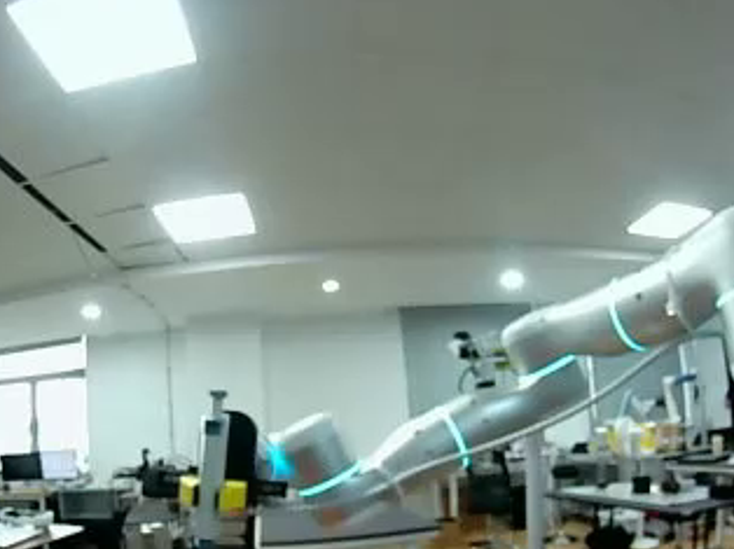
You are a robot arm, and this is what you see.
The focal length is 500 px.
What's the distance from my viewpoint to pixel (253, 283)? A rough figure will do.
Pixel (253, 283) sits about 4.5 meters away.
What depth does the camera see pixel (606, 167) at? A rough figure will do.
Around 3.1 meters.
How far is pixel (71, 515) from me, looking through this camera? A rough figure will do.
4.0 meters from the camera.
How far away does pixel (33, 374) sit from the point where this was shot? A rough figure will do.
Estimated at 4.7 meters.
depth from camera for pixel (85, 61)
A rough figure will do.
Pixel (85, 61) sits about 1.6 meters away.
